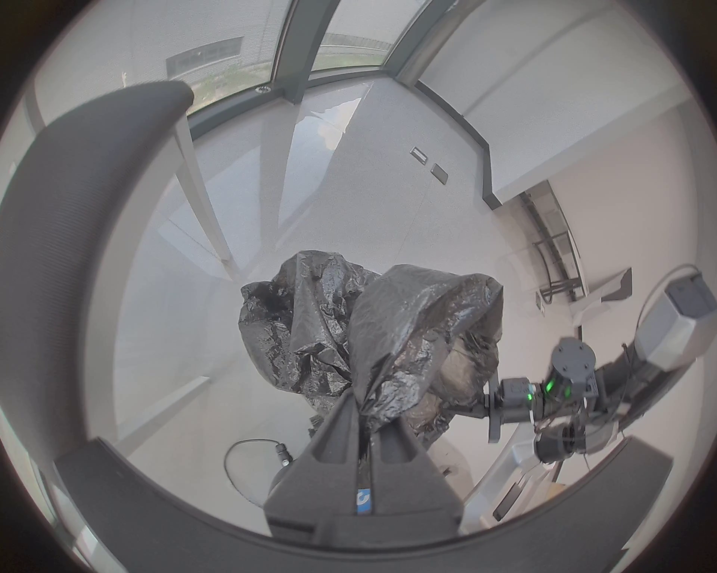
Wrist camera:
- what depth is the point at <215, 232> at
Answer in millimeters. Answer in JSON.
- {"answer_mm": 331}
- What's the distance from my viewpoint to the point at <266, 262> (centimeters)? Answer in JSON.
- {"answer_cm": 50.7}
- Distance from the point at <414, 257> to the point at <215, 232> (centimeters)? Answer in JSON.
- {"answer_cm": 66.7}
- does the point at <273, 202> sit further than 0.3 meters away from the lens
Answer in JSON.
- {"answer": true}
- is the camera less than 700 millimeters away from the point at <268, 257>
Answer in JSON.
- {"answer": true}
